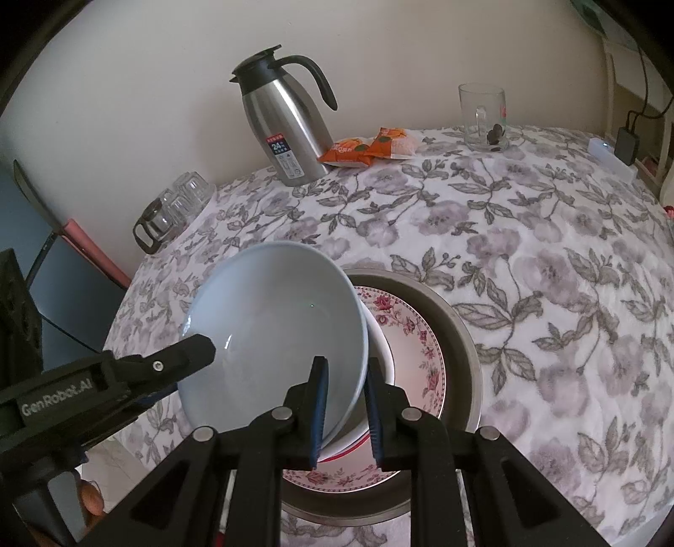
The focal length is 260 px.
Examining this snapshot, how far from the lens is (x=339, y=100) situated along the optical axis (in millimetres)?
445

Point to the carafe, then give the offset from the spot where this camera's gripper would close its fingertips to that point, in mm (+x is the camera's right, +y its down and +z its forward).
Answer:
(287, 131), offset (-95, -320, 241)

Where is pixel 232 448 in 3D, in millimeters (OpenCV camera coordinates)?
(-33, 45, 63)

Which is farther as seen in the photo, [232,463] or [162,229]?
[162,229]

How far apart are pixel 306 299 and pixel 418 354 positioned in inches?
4.46

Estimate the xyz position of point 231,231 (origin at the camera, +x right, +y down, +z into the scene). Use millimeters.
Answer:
(-216, -127, 465)

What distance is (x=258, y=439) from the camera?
0.06 meters

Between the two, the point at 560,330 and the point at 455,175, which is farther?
the point at 455,175

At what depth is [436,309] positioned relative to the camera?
0.21m

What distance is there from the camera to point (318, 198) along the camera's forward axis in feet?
1.36

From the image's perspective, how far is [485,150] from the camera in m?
0.34

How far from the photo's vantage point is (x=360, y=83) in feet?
1.33

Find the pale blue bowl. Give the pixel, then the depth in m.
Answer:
(274, 328), 0.153 m

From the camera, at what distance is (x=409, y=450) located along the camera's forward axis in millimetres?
64

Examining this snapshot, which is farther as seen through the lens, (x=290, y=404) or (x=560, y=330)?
(x=560, y=330)

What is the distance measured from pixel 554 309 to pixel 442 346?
0.13m

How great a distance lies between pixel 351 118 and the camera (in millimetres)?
478

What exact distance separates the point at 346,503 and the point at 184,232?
643 millimetres

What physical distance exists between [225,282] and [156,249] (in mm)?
625
